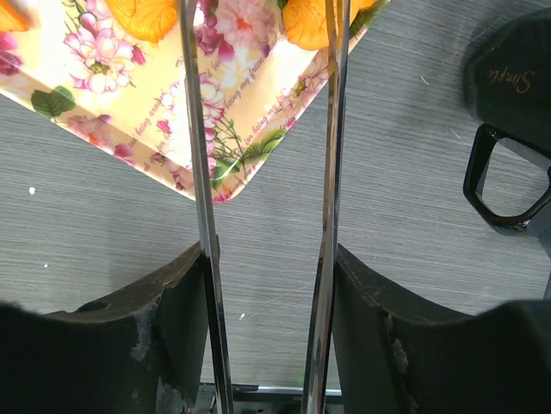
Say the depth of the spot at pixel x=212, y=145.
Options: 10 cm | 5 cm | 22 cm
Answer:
22 cm
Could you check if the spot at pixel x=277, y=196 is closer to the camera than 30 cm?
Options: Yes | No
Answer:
Yes
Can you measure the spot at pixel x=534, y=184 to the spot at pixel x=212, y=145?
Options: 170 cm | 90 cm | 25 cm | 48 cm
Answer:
25 cm
